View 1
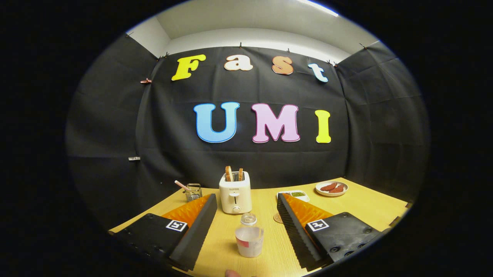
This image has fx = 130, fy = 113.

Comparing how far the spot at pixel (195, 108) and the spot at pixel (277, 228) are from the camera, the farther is the spot at pixel (195, 108).
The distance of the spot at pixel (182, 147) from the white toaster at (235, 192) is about 525 mm.
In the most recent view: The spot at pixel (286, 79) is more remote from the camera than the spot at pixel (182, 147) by 123 mm.
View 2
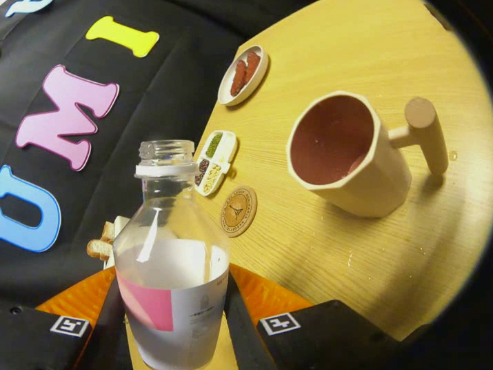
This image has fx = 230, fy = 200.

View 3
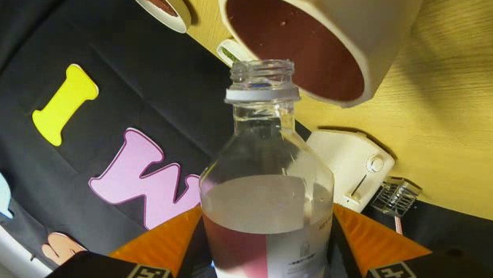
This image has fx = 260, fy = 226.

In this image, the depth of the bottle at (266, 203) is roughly 100 mm.
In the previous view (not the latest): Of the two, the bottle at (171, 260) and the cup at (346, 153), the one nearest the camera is the bottle.
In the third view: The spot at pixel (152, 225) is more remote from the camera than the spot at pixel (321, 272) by 639 mm.
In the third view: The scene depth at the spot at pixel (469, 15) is 123 mm.
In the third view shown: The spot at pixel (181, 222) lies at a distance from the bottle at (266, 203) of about 56 mm.
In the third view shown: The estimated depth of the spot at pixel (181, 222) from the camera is 130 mm.
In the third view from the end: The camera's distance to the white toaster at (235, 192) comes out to 424 mm.
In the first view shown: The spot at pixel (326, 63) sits 948 mm from the camera.
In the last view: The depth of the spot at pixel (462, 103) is 223 mm.
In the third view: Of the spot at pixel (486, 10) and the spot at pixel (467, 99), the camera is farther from the spot at pixel (467, 99).
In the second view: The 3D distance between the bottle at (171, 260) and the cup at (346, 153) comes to 213 mm.
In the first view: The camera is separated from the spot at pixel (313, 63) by 914 mm.
